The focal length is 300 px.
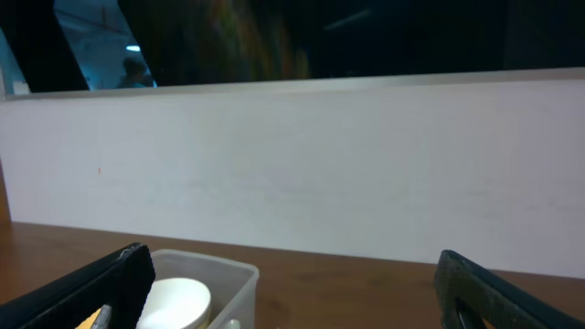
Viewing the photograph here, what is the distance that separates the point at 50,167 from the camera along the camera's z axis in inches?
31.92

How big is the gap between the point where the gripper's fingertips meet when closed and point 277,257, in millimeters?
581

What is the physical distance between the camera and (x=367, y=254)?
2.024 ft

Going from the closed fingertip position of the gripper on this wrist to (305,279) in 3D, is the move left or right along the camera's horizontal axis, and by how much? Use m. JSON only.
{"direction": "right", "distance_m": 0.030}

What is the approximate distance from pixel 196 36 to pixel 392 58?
1.508ft

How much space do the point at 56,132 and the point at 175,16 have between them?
443 mm

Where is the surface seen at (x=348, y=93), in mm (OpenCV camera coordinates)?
(113, -134, 568)

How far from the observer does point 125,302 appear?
83mm

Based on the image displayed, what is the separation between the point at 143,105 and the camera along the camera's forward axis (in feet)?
2.278

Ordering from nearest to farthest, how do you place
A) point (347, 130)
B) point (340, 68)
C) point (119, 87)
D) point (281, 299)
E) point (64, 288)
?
point (64, 288)
point (281, 299)
point (347, 130)
point (340, 68)
point (119, 87)

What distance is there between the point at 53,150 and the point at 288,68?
0.675 meters

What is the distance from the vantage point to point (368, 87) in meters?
0.561

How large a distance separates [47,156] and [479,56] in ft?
3.541

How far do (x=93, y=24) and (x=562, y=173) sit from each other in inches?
43.19

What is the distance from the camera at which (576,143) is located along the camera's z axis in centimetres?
48.7

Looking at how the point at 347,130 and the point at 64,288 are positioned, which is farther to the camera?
the point at 347,130

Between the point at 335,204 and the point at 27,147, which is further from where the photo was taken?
the point at 27,147

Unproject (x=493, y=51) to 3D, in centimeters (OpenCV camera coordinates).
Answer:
(39.5, -21.7, 57.0)

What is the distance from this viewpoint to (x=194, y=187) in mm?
694

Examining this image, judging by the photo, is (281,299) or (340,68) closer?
(281,299)

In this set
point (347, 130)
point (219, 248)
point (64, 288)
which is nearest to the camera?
point (64, 288)

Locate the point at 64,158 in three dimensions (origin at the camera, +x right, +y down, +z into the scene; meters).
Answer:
(-0.607, -0.013, 0.791)

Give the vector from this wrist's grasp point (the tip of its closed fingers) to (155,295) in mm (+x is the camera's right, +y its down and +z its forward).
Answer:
(-190, 154, 324)

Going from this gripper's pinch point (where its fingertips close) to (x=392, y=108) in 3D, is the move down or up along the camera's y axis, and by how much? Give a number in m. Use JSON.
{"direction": "up", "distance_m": 0.138}

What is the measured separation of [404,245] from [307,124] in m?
0.310

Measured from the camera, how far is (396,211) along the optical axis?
583 millimetres

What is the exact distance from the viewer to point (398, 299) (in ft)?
1.620
